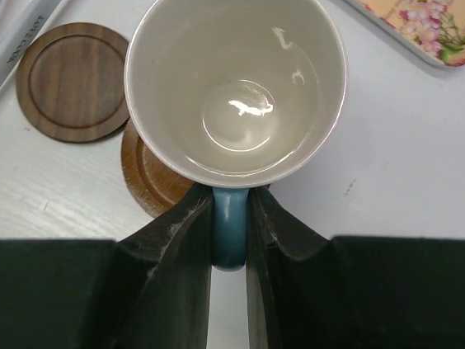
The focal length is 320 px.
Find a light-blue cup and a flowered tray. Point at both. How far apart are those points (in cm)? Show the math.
Light-blue cup: at (236, 70), depth: about 14.9 cm
Flowered tray: at (434, 0), depth: about 26.3 cm
Offset across the image: about 18.4 cm
Depth offset = 26.3 - 14.9 = 11.4 cm
Distance = sqrt(offset across the image^2 + depth offset^2) = sqrt(18.4^2 + 11.4^2) = 21.6 cm
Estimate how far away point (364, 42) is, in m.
0.256
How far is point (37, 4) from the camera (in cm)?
21.9
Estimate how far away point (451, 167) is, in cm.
24.9
